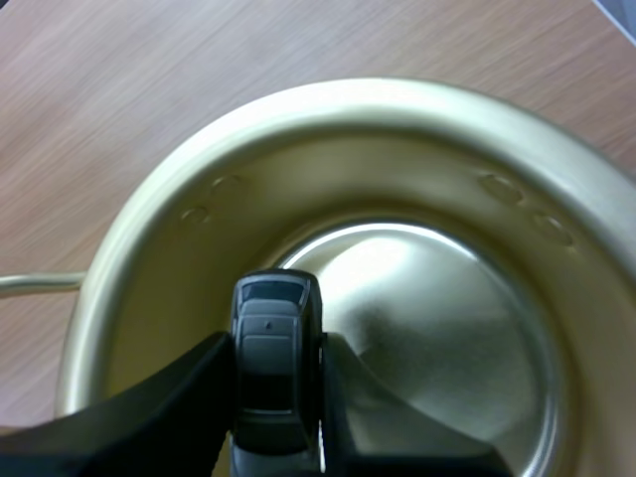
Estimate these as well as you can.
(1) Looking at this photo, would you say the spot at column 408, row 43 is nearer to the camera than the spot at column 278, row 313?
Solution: no
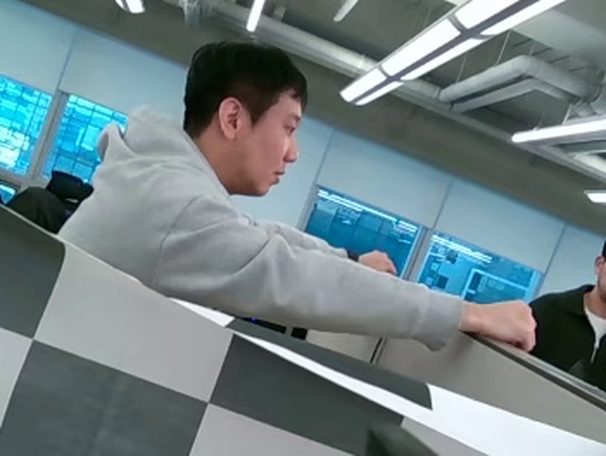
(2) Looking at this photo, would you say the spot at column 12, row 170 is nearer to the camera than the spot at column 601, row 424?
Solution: no
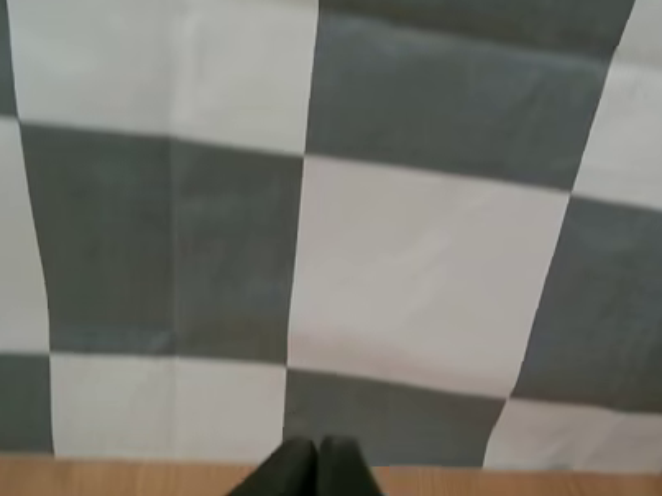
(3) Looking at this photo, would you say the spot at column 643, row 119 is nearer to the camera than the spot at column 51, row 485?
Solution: yes
